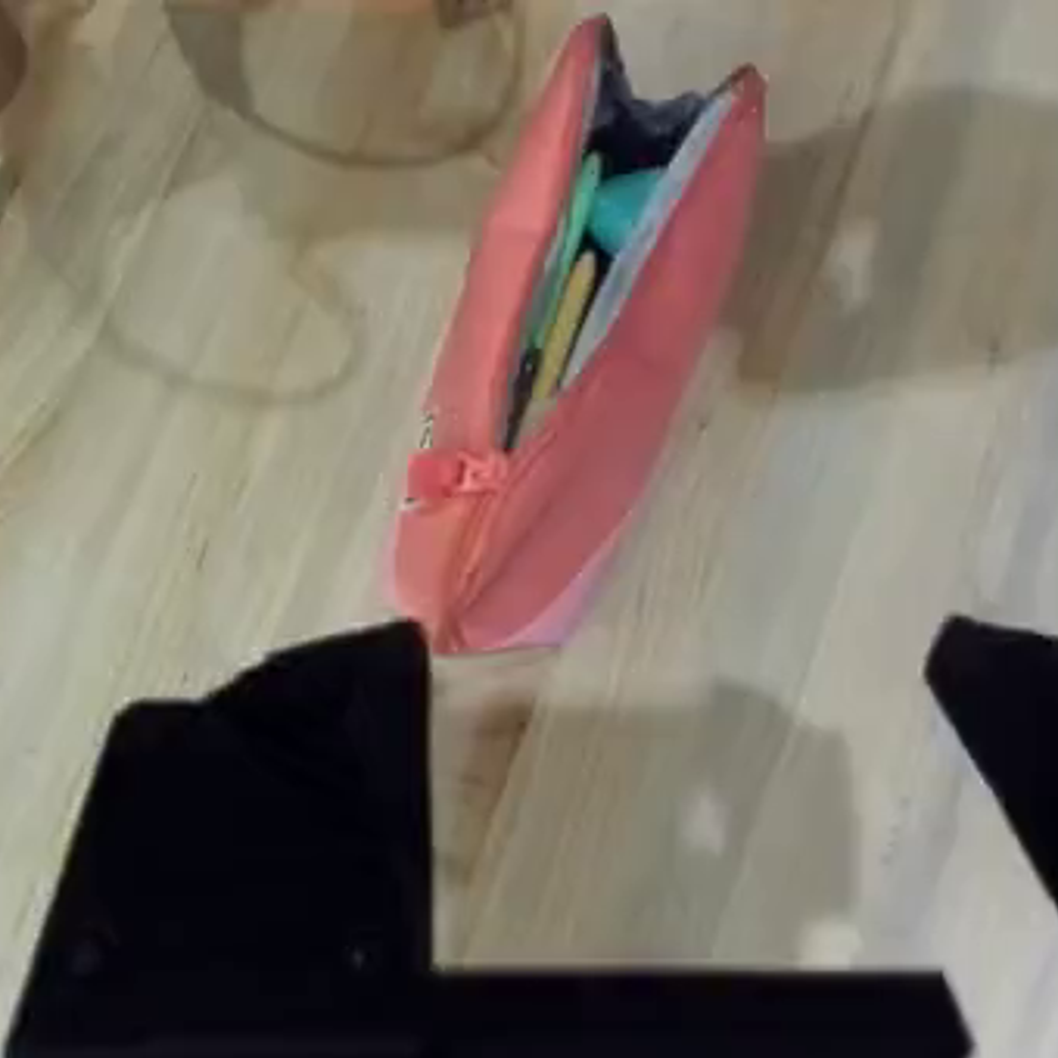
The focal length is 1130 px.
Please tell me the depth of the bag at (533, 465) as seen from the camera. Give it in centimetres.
35.9 centimetres or so.
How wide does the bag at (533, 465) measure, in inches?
Best guess: 3.2 inches.
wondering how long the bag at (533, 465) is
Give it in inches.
I'd guess 8.8 inches.
